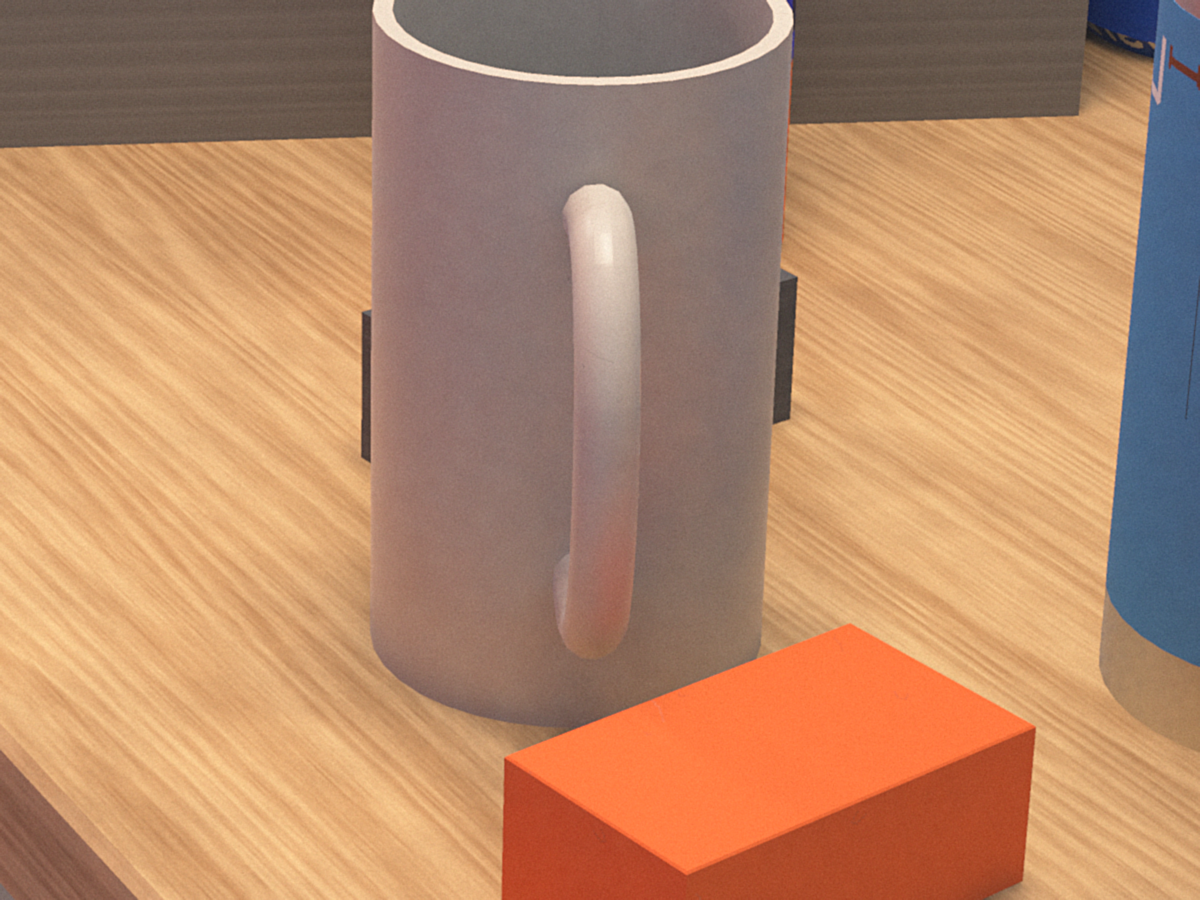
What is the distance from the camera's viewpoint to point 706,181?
0.612 metres

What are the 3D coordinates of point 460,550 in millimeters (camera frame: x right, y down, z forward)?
(-22, 16, 637)

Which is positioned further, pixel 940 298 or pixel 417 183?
pixel 940 298

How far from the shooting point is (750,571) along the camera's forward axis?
65.5 centimetres

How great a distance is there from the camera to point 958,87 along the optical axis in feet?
2.927

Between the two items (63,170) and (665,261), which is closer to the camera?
(665,261)

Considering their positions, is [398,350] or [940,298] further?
[940,298]

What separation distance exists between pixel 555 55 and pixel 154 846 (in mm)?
148

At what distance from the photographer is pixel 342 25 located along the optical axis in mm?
864

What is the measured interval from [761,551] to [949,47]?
25.7 centimetres

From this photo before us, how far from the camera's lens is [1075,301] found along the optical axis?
806 millimetres

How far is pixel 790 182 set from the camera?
2.819ft

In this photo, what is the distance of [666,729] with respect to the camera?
1.940 feet

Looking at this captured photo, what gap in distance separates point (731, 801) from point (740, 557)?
8.3cm

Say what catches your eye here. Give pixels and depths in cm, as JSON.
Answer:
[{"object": "block", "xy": [779, 788], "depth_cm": 57.7}]

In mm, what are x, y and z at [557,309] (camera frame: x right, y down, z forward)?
(-6, -21, 614)

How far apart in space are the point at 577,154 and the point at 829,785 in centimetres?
10.2

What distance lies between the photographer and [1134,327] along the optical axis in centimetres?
63.8
